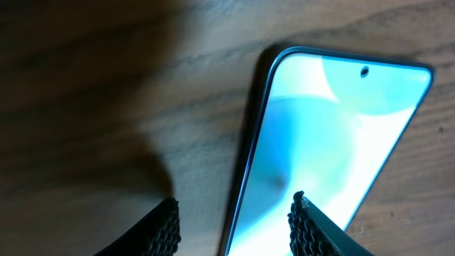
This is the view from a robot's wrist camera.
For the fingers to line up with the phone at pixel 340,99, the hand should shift 4 cm to the right.
